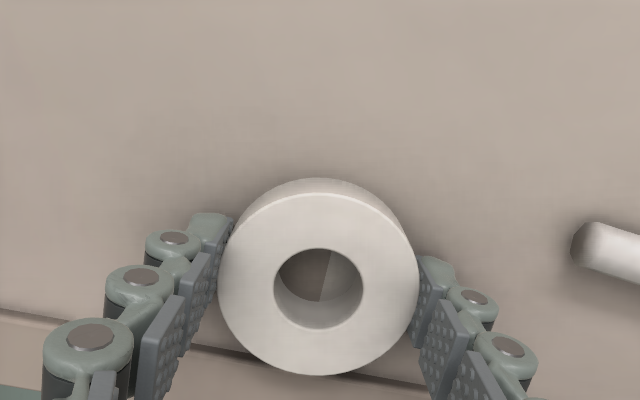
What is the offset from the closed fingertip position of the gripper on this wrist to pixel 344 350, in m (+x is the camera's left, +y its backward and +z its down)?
(-0.008, -0.006, 0.021)

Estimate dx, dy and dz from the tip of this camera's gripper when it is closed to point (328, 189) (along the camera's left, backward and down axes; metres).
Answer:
(-0.003, 0.006, -0.031)

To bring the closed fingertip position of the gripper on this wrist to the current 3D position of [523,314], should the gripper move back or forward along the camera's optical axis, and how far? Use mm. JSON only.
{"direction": "forward", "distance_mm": 23}

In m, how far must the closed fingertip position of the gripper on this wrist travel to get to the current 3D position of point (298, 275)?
0.019

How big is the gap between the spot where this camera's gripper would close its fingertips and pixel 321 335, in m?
0.017

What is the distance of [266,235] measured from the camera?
0.141 meters

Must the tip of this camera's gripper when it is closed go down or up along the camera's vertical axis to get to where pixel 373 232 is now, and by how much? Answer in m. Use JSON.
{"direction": "up", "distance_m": 0.018}

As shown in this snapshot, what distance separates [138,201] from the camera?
0.157 m

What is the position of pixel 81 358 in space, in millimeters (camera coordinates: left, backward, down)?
(41, -80, 27)

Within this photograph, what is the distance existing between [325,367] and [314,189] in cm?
6.0

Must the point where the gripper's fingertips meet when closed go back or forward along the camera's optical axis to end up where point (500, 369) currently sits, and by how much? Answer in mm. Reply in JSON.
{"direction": "back", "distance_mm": 42}

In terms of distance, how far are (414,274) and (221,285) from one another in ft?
0.197

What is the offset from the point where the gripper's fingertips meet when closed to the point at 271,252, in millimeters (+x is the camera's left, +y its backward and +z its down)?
(14, 4, -12)

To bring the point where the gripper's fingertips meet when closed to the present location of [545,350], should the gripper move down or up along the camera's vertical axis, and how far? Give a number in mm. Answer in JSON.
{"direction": "down", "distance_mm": 28}

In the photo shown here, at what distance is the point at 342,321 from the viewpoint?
15.1cm

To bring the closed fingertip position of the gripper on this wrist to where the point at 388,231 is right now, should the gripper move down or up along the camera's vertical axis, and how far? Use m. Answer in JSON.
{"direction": "up", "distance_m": 0.018}

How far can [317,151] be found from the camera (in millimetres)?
152

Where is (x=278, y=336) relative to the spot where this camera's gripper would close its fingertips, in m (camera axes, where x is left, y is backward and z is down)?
(0.013, -0.005, 0.016)

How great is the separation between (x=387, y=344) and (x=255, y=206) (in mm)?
62

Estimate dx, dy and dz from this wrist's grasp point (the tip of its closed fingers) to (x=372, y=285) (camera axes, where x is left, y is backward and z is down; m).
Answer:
(-0.017, 0.001, -0.001)
